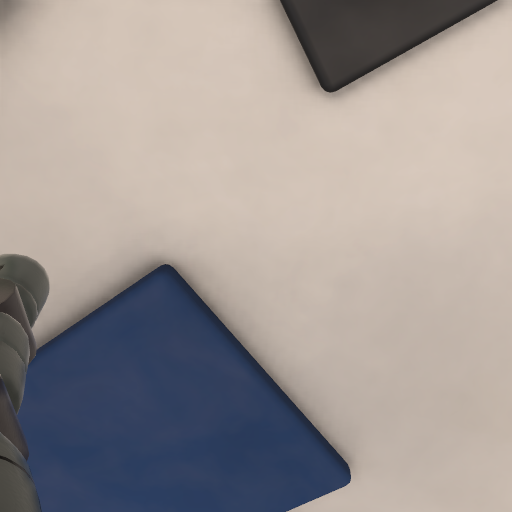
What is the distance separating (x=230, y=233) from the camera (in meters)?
0.26

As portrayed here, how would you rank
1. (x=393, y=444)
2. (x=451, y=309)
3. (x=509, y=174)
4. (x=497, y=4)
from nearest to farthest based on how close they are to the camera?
(x=497, y=4), (x=509, y=174), (x=451, y=309), (x=393, y=444)

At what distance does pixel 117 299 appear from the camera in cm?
26.8

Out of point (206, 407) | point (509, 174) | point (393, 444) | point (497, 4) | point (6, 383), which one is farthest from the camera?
point (393, 444)

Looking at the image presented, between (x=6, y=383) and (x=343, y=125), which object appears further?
(x=343, y=125)

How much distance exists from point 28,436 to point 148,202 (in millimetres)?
184

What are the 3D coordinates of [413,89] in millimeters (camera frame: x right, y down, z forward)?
(74, -79, 223)

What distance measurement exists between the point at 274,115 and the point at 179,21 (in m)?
0.06

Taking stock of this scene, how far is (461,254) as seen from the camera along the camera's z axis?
0.26 m

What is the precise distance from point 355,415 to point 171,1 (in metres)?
0.26

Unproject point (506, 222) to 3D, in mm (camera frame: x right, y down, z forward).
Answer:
(132, -18, 250)

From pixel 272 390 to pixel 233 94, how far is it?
6.85 inches

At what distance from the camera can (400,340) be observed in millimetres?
285

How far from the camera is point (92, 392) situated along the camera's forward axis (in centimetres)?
29.3

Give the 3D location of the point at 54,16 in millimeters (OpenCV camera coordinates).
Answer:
(-93, -110, 217)

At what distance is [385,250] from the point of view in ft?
0.85

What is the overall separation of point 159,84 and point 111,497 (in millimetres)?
281

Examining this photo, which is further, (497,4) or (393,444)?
(393,444)

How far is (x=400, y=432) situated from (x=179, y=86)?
0.26 meters

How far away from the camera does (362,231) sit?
256 mm

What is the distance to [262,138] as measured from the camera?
23.7cm

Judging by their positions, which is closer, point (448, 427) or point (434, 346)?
point (434, 346)

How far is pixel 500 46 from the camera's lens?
0.21 m
